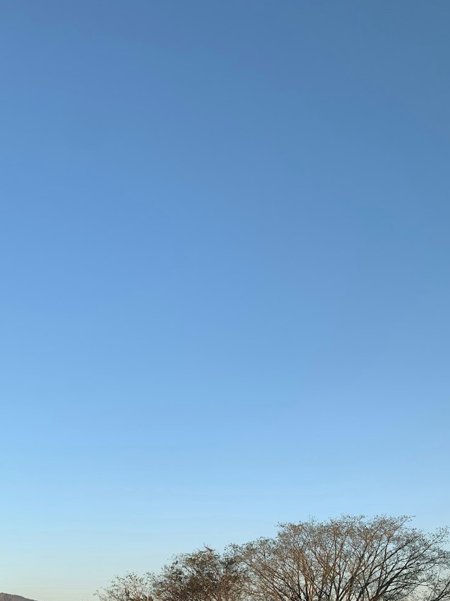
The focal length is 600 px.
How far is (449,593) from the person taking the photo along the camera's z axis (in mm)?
29843

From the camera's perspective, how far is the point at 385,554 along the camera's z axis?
3060cm

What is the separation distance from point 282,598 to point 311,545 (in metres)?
2.92

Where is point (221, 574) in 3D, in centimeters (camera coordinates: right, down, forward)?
(-20, 1520, 3276)

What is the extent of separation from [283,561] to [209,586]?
5316 mm

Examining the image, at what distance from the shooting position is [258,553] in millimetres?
30678

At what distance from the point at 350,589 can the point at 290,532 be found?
4.00 m

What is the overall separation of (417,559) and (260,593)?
26.8 ft

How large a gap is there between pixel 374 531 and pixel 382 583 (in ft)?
8.18

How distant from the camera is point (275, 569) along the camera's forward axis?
30.0 meters

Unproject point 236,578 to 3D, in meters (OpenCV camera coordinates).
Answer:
(0.62, 14.94, 31.86)

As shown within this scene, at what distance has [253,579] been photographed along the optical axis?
3066 centimetres

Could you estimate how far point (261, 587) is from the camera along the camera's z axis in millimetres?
30020

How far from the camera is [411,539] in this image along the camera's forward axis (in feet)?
101

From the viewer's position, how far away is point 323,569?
2991cm

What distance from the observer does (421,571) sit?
3041 cm

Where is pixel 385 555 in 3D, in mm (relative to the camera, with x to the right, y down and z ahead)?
(8114, 13045, 30586)

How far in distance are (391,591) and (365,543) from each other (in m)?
2.65
